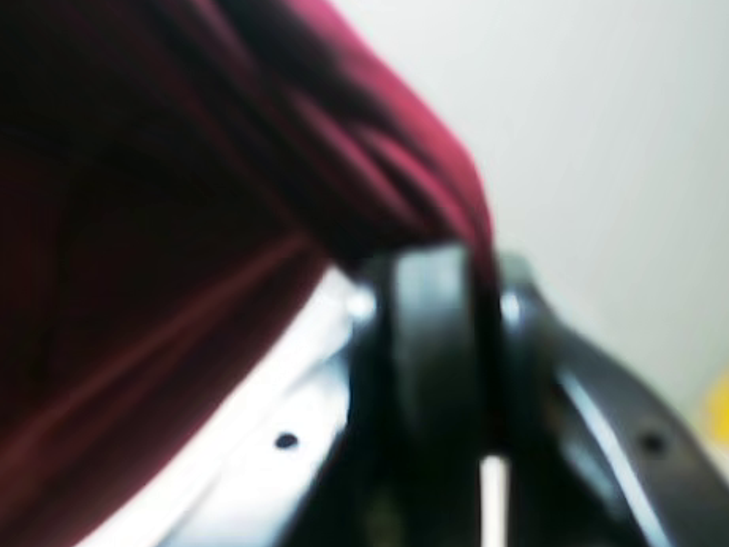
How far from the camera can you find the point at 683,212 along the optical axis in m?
0.590

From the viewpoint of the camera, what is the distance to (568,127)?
588 mm

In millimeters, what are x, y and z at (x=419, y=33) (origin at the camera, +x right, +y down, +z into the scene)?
(39, -156, 592)

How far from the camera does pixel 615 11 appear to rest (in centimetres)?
54.6

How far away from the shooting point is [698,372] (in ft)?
2.119

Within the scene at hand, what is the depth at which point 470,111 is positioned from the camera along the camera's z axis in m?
0.605

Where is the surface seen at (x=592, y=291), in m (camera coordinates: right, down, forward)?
(0.172, 0.014, 0.641)

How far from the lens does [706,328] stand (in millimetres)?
626

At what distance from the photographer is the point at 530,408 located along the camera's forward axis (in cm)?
9.7

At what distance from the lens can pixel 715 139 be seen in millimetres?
561

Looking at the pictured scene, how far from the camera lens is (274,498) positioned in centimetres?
7.9

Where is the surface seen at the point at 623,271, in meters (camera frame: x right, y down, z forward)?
(0.192, -0.002, 0.625)
